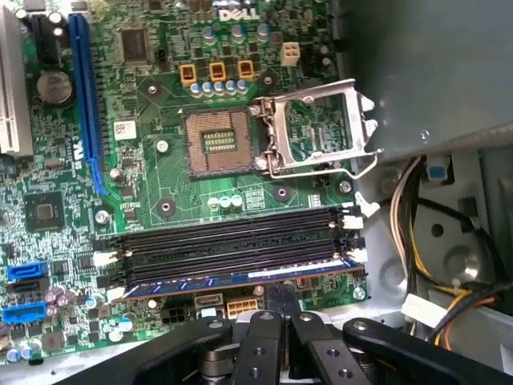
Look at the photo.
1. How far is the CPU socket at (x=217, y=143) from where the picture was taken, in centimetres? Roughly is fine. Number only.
20
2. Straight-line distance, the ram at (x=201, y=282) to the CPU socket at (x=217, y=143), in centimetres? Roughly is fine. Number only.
9
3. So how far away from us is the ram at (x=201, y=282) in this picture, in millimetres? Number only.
184
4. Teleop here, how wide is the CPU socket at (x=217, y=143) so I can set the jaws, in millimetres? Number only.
39
